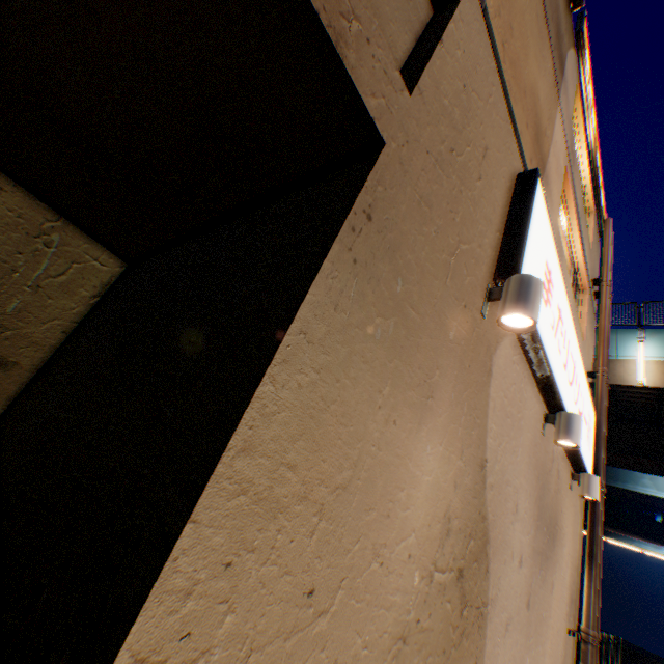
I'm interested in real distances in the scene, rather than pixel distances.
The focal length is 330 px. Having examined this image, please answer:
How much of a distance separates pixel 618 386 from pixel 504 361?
13.4 m

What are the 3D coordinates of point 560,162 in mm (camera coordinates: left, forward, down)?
(-4016, 5828, -2978)

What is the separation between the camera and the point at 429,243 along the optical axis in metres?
2.18

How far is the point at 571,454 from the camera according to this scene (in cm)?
564

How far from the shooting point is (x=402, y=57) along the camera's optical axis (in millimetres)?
2502

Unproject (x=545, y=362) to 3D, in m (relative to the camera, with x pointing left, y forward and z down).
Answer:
(-2.38, 3.70, 0.34)

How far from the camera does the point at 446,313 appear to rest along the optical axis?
2369 mm

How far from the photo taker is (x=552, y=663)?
4.86 metres

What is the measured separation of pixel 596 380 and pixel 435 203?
7907 mm

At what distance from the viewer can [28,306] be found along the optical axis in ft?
13.4

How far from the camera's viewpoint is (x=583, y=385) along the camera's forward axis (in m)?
5.95

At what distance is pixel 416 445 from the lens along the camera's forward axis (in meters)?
2.04

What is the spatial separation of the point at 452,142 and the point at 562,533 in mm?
6450

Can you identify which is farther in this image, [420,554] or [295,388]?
[420,554]

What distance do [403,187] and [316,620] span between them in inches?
86.6

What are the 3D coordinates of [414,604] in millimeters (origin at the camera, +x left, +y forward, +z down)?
(-496, 1997, 1638)

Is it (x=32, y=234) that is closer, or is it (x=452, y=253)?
(x=452, y=253)

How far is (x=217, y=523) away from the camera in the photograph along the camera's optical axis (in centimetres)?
108

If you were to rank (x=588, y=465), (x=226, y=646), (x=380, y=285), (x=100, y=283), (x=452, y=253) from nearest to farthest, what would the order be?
1. (x=226, y=646)
2. (x=380, y=285)
3. (x=452, y=253)
4. (x=100, y=283)
5. (x=588, y=465)

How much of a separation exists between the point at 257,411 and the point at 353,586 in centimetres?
107

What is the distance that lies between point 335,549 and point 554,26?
322 inches

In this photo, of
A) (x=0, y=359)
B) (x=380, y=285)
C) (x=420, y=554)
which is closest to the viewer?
(x=380, y=285)

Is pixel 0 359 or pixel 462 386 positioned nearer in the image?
pixel 462 386
